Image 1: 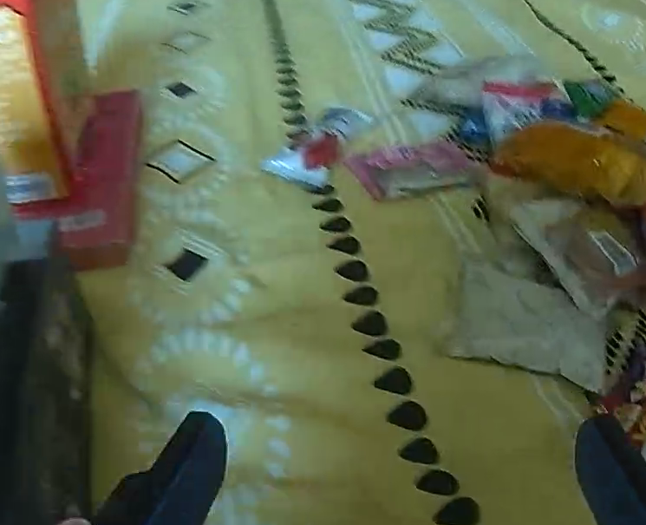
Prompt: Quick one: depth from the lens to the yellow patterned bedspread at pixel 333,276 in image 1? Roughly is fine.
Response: Approx. 286 mm.

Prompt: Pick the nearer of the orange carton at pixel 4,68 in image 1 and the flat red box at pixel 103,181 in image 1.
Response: The orange carton.

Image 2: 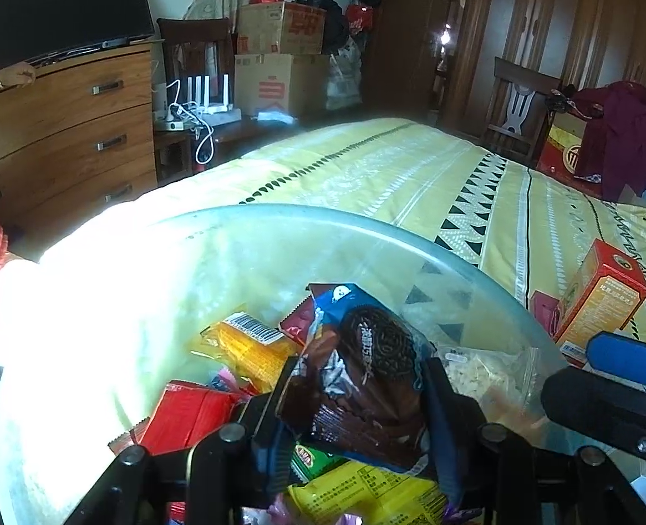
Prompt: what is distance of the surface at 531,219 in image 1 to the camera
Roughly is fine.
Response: Approx. 287 mm.

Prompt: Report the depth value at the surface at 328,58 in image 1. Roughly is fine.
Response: Approx. 467 mm.

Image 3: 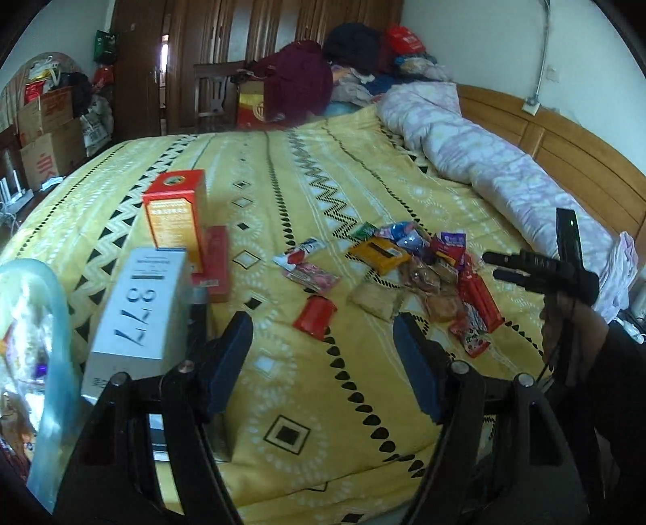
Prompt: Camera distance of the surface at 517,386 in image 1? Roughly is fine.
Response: Approx. 240 mm.

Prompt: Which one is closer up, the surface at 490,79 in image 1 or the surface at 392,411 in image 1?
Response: The surface at 392,411 in image 1.

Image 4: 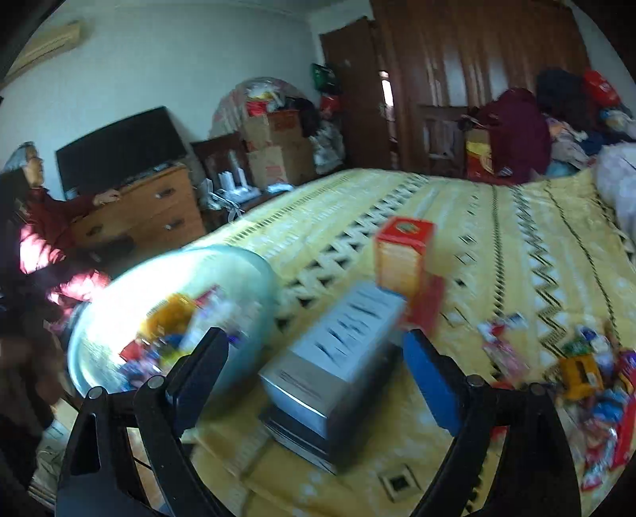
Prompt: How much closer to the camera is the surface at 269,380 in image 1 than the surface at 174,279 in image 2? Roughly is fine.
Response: 115 mm.

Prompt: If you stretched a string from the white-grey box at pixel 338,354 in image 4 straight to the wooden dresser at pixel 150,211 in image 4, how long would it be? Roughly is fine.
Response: Approx. 1241 mm.

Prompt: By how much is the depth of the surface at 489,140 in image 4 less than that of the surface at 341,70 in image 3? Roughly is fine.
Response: 212 mm.

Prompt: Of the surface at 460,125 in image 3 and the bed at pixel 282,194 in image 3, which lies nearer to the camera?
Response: The bed at pixel 282,194 in image 3.

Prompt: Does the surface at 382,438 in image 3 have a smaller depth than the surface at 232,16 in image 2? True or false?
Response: True.

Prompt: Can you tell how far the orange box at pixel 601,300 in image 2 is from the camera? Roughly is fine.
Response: Approx. 282 mm.

